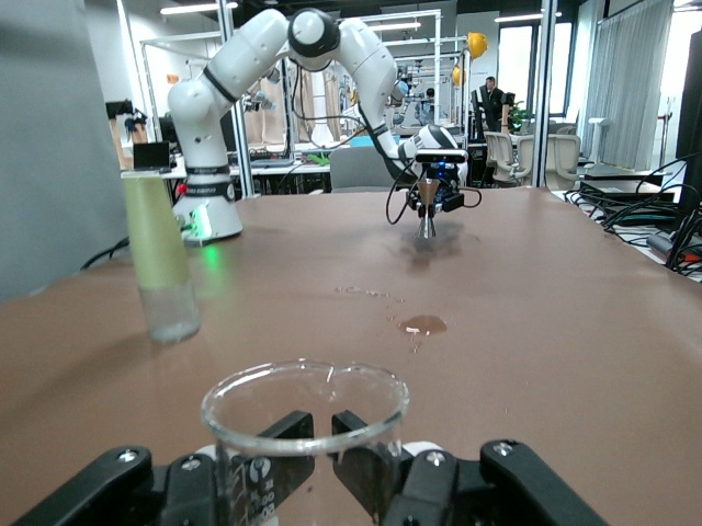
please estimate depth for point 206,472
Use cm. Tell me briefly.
Roughly 10.8 cm.
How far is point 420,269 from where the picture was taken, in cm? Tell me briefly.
Somewhere near 84.3 cm.
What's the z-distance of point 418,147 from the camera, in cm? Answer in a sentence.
The camera is 97.2 cm from point 418,147.
